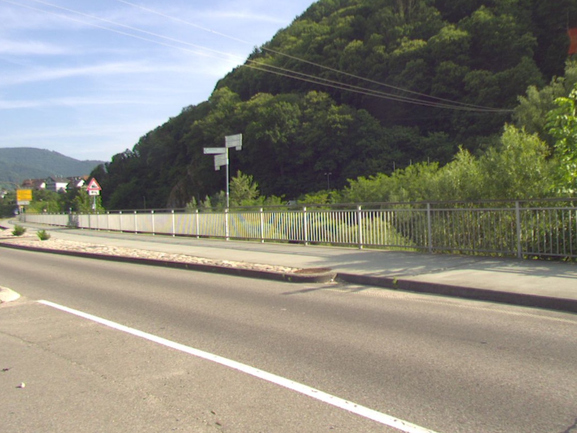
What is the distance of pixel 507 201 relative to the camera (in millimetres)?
11053

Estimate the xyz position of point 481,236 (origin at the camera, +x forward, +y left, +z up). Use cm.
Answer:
(1121, -414, -42)

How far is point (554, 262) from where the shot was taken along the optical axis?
29.6 ft

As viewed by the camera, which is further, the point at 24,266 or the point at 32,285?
the point at 24,266

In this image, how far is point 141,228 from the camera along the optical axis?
27.2 meters

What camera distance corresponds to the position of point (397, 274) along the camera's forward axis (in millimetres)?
9220

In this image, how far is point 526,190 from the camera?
33.5 feet

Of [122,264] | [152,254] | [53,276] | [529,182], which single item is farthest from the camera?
[152,254]

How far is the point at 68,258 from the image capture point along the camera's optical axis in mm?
17574

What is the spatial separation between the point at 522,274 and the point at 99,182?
32.4 meters

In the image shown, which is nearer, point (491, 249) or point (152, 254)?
point (491, 249)

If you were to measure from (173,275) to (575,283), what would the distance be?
795 cm

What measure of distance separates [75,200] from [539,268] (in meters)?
39.2

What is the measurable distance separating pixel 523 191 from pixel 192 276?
705 centimetres

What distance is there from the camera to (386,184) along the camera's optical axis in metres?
60.6

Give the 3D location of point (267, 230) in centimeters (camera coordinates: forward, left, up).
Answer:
(1793, 64, -43)

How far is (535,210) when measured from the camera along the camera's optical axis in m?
10.3

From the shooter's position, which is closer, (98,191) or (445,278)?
(445,278)

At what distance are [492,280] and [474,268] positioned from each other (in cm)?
139

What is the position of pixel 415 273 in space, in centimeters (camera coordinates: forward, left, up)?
(904, -217, -95)

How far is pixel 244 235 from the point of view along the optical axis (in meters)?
19.0

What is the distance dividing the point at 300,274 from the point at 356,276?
1.11 meters

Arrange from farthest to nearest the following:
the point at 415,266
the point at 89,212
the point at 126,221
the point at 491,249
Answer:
the point at 89,212 > the point at 126,221 > the point at 491,249 > the point at 415,266
